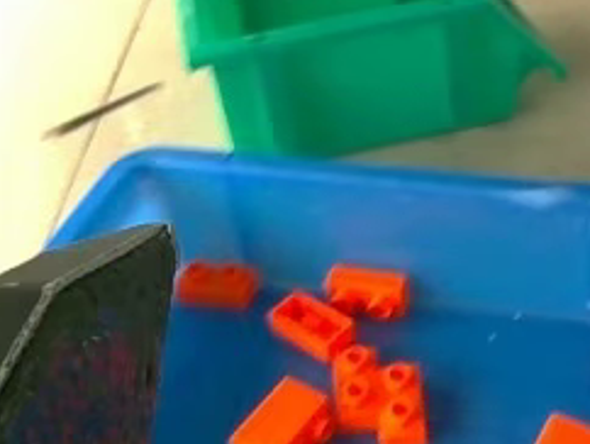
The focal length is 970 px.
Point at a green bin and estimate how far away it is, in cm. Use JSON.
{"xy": [398, 42], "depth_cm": 40.2}
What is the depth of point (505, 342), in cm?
34.1
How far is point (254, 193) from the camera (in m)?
0.346
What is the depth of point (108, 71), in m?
0.514
